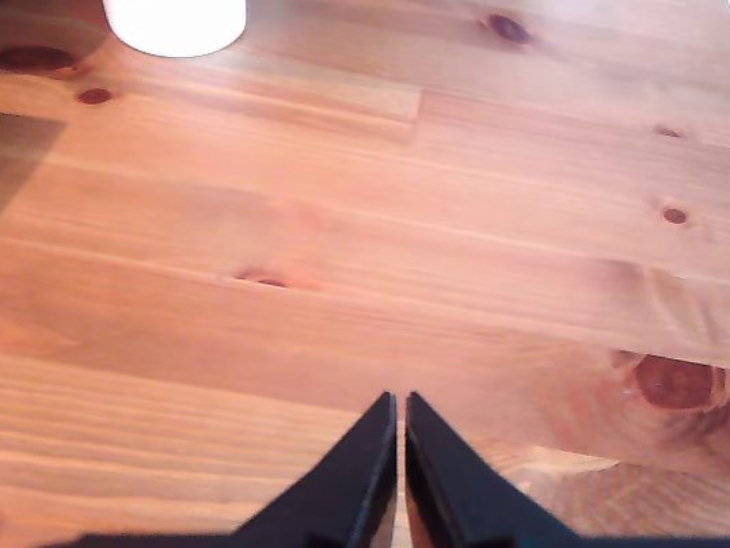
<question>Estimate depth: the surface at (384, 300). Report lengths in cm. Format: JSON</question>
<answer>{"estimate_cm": 25.3}</answer>
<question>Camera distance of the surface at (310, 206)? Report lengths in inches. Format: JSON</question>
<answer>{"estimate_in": 10.8}</answer>
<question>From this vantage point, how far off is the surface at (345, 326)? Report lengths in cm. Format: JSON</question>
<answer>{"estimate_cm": 24.3}</answer>
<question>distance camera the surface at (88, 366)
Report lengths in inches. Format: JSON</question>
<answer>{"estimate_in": 8.6}</answer>
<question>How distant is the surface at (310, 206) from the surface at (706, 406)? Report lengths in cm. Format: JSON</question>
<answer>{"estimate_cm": 18.7}</answer>
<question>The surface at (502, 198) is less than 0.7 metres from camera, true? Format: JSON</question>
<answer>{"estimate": true}</answer>
